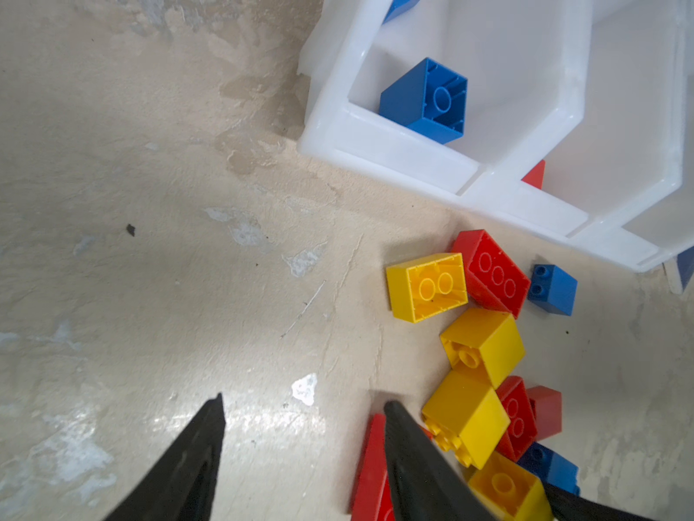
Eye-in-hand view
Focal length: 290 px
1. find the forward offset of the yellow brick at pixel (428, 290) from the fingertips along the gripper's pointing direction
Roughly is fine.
Counting only the direction the gripper points, the yellow brick at pixel (428, 290) is ahead of the jaw tips by 94 mm.
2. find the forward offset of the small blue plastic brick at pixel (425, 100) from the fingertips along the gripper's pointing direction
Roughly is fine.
Counting only the direction the gripper points, the small blue plastic brick at pixel (425, 100) is ahead of the jaw tips by 120 mm.
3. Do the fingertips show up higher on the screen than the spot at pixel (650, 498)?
Yes.
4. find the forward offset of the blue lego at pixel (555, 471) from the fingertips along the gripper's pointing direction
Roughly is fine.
Counting only the direction the gripper points, the blue lego at pixel (555, 471) is ahead of the jaw tips by 60 mm.
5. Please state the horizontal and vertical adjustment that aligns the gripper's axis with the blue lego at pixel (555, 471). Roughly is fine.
To center the blue lego at pixel (555, 471) on the tool axis, the gripper moves 184 mm right and 142 mm down.
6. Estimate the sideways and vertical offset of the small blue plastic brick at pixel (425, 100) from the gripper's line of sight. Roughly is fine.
To line the gripper up with the small blue plastic brick at pixel (425, 100), it should move 69 mm right and 86 mm up.
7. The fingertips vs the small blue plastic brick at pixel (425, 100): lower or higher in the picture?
In the picture, the fingertips appear lower than the small blue plastic brick at pixel (425, 100).
